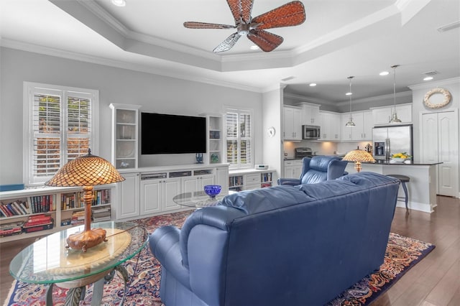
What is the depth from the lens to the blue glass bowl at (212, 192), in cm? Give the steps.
Edges: (203, 189), (221, 189)
Actual size across the line of sight ~ 22.4 cm
Size in pixels = 221 - 203 = 18 px
Focal length ~ 230 px
Distance = focal length * actual size / size in pixels = 230 * 22.4 / 18 = 286.2 cm
